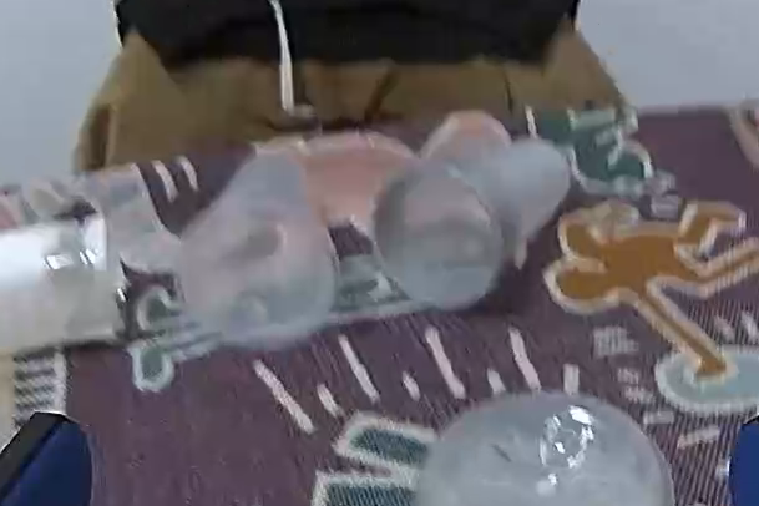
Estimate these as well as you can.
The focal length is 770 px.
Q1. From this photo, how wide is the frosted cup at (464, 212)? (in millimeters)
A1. 79

